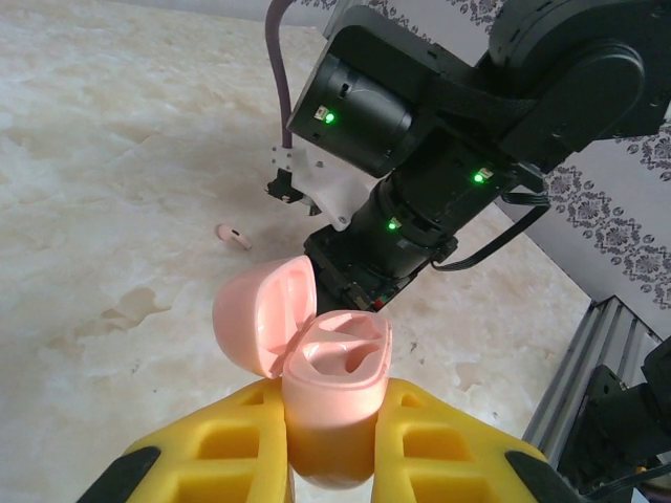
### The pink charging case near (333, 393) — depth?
The camera is 7.2 centimeters from the pink charging case near (333, 393).

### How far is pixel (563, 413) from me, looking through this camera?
Around 43.4 centimeters.

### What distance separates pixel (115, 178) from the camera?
The depth is 35.8 centimeters.

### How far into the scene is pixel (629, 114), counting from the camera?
The depth is 17.8 centimeters.

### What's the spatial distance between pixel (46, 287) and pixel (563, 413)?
My estimate is 49.0 centimeters.

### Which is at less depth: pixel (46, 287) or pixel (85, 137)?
Going with pixel (46, 287).

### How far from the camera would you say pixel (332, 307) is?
Approximately 29.8 centimeters.

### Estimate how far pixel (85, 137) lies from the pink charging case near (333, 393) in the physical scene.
My estimate is 39.3 centimeters.

